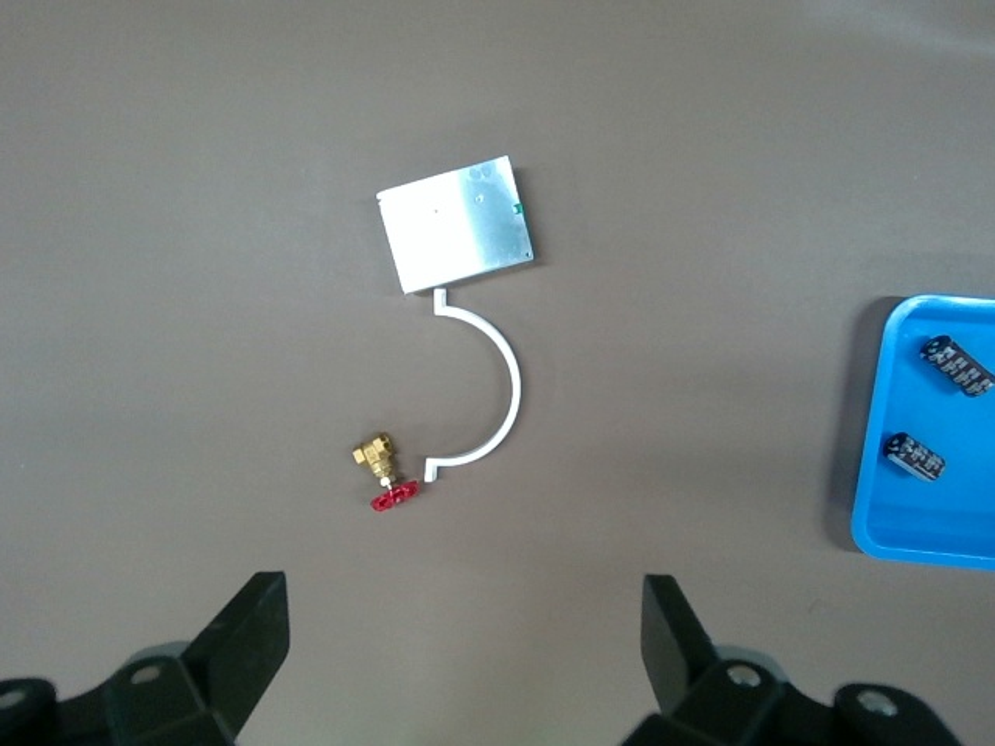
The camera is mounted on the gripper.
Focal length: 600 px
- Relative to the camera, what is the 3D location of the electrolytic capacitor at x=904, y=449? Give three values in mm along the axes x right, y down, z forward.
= (390, 68, 580)
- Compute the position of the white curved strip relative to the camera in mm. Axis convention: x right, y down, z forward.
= (-58, -69, 600)
